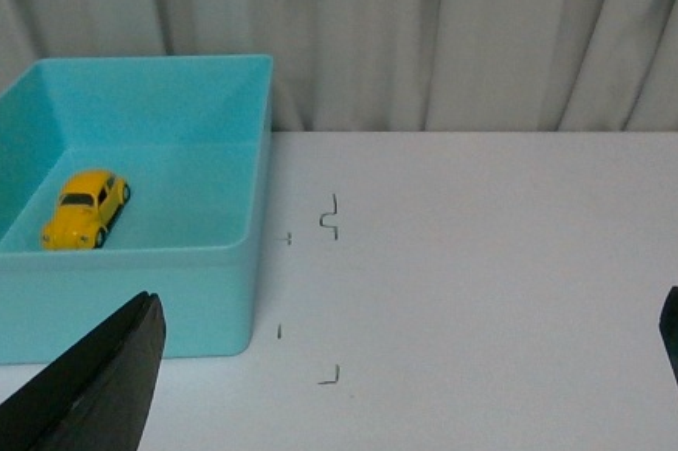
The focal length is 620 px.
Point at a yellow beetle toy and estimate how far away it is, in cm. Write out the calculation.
Location: (86, 210)
Opposite edges: (58, 200), (111, 226)
Size in the image = √((111 − 58)² + (226 − 200)²) = 59 px
Actual size ≈ 4.7 cm
Distance from the camera = focal length × actual size / size in the image = 620 × 4.7 / 59 = 49.4 cm
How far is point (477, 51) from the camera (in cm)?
58.7
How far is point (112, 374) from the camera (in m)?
0.082
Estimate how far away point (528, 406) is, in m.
0.391
